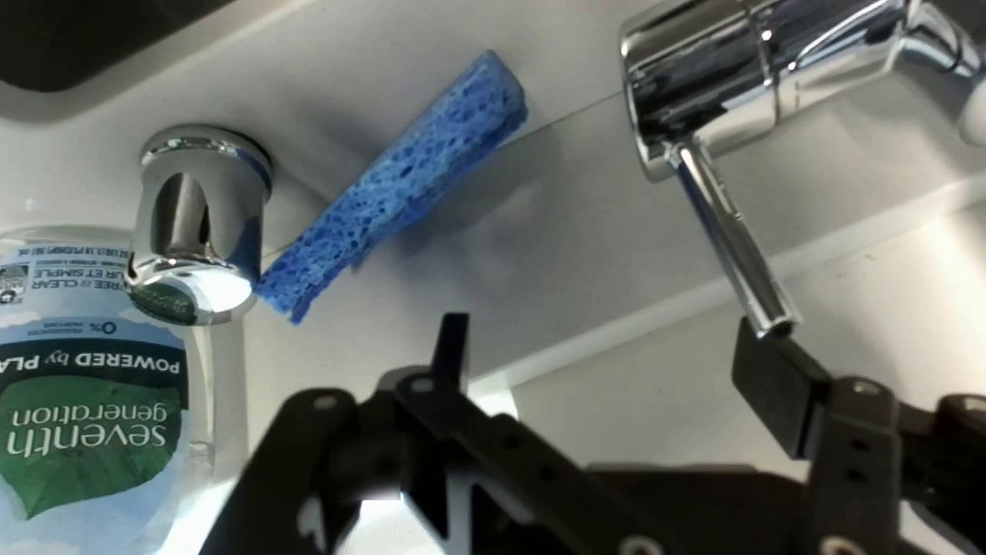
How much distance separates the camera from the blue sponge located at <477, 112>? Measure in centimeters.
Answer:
roughly 16.2 cm
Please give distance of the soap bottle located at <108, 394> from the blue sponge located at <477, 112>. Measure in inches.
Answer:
roughly 6.3 in
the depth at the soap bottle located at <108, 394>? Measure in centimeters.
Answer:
roughly 19.6 cm
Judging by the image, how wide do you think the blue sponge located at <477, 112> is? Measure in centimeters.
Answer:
roughly 2.1 cm
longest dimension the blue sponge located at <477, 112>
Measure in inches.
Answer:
roughly 4.4 in
